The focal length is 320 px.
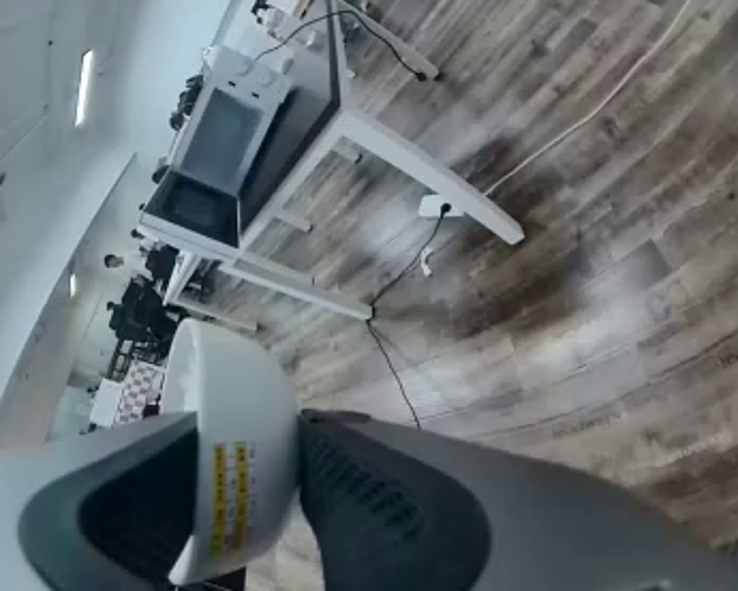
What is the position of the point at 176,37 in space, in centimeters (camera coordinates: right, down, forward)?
(-252.1, -376.7, 319.2)

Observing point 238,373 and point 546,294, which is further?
point 546,294

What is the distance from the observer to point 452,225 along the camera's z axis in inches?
50.24

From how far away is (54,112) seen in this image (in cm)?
273.4

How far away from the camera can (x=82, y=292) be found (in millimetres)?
3388

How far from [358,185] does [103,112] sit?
485.4cm

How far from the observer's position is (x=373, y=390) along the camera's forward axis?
53.32 inches

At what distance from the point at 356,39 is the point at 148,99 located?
3.597 m

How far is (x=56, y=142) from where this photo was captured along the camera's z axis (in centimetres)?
306.7

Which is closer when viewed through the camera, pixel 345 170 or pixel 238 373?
pixel 238 373

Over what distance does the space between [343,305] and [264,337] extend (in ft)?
3.852

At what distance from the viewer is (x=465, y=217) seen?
4.054 feet

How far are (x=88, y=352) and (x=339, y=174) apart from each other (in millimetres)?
4244

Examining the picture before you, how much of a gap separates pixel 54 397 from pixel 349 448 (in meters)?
5.108

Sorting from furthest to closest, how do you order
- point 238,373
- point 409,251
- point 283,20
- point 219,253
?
point 409,251 → point 283,20 → point 219,253 → point 238,373

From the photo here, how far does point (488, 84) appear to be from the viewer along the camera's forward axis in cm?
129.2

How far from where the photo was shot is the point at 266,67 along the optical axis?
753 millimetres

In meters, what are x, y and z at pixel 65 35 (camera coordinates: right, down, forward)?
(-3.592, -3.343, 2.053)

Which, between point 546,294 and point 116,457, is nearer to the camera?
point 116,457

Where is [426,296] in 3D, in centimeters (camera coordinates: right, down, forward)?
(22.0, 0.5, 128.9)

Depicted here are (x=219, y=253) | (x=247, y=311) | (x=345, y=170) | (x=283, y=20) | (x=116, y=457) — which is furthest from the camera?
(x=247, y=311)

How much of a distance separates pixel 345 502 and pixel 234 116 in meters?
1.024

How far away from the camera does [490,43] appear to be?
4.297ft
